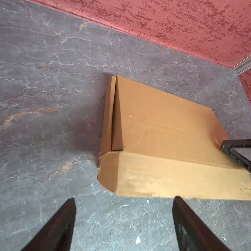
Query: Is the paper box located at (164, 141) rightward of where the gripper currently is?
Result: yes
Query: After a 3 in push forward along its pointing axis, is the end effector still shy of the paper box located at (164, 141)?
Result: yes
